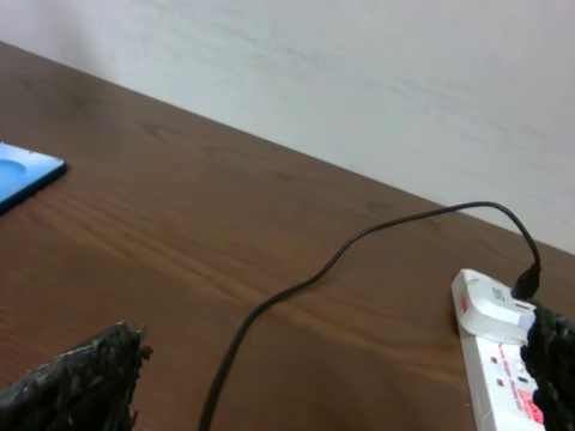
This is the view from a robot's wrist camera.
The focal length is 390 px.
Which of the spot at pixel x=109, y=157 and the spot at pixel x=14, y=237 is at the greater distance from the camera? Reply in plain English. The spot at pixel x=109, y=157 lies farther out.
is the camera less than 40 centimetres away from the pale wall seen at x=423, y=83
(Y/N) N.
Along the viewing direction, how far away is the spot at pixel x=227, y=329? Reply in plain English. About 30.3 centimetres.
